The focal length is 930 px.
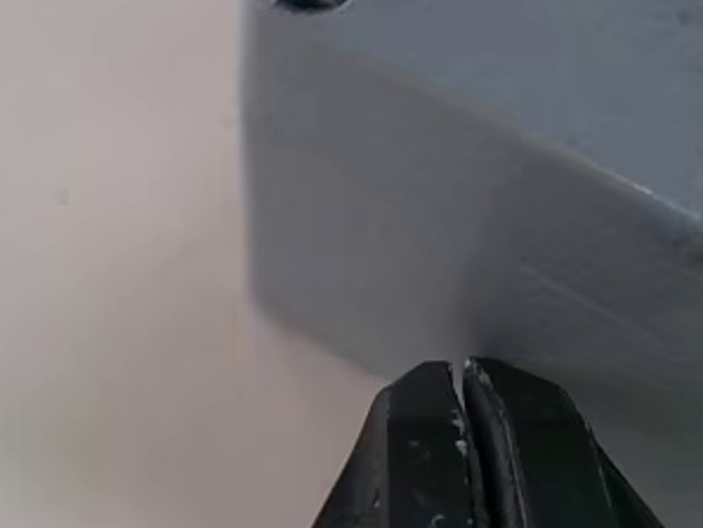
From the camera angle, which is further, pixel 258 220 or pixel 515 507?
pixel 258 220

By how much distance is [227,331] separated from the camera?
0.120 metres

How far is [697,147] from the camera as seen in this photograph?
71 mm

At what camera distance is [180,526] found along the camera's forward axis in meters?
0.106

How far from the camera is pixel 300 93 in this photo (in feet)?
0.259

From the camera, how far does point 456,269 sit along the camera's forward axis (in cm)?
8.6

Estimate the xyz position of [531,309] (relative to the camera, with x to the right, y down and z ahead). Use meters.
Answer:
(0.016, 0.004, 0.084)

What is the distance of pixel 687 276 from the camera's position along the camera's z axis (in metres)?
0.071

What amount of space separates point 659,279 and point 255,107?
3.7 cm

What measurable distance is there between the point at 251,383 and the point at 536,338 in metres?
0.043

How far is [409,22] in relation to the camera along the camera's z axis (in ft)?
0.245

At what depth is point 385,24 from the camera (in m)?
0.074

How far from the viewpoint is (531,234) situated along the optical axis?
77 mm

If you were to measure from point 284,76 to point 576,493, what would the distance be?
0.041 m

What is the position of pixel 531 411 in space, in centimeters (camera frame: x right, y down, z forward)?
(1.5, 1.3, 7.9)

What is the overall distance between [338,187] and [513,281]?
1.8 cm

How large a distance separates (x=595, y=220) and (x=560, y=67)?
0.012 meters

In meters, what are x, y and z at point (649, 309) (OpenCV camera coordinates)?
(0.025, 0.004, 0.076)

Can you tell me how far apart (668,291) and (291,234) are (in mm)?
39
